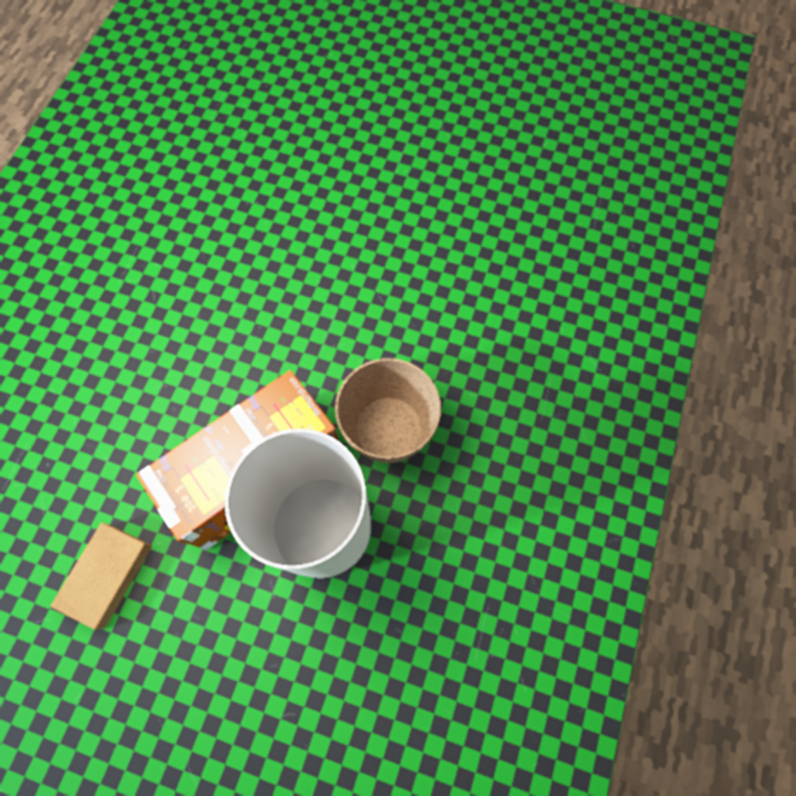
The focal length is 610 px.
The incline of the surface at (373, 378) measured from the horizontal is 80°.
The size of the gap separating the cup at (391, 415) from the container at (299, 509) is 0.8in.
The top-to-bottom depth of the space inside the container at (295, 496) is 6.4in.
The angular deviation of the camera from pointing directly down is 19°.
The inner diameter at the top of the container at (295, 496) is 3.7in.
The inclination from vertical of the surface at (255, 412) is 90°.
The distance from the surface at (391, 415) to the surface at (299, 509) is 5.1in.
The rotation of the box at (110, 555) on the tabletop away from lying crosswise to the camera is 66°.
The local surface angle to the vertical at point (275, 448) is 0°.
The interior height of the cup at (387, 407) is 2.7in.
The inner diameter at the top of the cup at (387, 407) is 3.6in.
